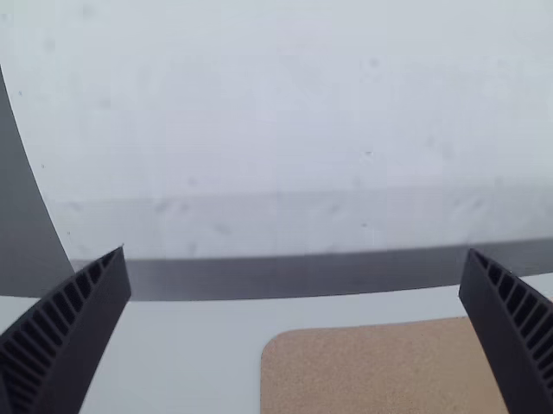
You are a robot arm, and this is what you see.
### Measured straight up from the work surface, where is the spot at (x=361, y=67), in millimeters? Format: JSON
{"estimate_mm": 146}

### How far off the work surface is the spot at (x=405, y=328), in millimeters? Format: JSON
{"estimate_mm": 0}

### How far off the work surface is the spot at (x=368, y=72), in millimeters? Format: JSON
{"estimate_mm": 139}

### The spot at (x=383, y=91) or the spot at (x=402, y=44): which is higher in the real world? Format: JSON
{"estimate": "spot at (x=402, y=44)"}

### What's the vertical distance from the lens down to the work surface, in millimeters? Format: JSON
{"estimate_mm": 430}

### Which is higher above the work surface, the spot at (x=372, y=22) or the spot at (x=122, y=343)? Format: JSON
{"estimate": "spot at (x=372, y=22)"}

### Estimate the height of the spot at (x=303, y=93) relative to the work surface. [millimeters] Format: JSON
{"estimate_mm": 106}

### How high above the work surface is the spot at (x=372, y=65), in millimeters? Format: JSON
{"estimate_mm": 150}

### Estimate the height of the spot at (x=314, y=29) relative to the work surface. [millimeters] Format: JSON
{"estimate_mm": 206}

